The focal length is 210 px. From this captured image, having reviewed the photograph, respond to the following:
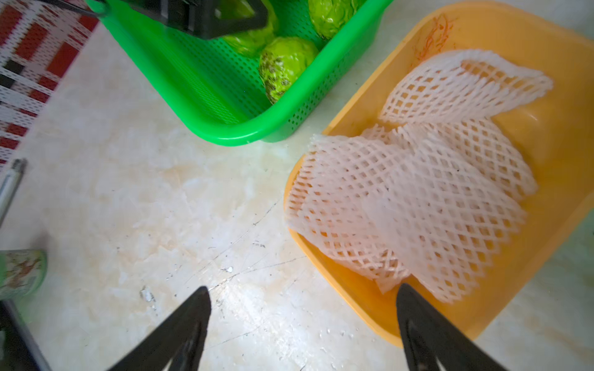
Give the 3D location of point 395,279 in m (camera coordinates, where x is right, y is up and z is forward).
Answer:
(0.084, -0.079, 0.182)

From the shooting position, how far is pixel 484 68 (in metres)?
0.143

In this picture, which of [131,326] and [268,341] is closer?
[268,341]

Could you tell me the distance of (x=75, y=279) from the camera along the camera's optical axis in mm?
296

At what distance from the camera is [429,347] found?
0.076 metres

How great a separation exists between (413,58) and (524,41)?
79 mm

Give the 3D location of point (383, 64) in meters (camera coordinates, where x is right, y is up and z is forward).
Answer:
(0.072, 0.095, 0.179)

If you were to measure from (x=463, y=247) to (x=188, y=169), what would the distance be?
0.309 meters

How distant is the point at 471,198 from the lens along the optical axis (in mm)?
156

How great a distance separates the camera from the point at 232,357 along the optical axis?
22.5cm

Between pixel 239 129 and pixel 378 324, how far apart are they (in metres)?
0.167

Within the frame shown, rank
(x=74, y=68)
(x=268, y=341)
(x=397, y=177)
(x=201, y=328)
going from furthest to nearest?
(x=74, y=68)
(x=268, y=341)
(x=397, y=177)
(x=201, y=328)

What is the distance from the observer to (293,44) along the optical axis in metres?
0.195

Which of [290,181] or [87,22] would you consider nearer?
[290,181]

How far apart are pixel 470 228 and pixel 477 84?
0.098m

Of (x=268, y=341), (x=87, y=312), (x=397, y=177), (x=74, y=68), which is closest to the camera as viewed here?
(x=397, y=177)

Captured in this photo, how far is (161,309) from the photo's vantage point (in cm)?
25.6

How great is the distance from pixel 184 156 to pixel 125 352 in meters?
0.239

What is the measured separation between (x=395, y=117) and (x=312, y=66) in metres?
0.098

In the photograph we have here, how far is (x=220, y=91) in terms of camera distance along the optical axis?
0.953 ft

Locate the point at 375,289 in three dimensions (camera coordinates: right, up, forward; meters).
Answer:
(0.066, -0.086, 0.179)

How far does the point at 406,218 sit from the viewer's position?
0.157m

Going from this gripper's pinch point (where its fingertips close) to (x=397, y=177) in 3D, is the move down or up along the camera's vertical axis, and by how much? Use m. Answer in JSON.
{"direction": "up", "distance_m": 0.054}

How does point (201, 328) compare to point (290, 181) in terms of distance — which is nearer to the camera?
point (201, 328)

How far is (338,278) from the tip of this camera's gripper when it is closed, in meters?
0.071

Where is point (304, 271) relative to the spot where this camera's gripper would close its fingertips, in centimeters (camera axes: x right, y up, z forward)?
(0.5, -3.9, 12.9)

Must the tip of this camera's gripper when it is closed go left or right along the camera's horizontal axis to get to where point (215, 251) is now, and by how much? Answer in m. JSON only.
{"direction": "left", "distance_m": 0.103}
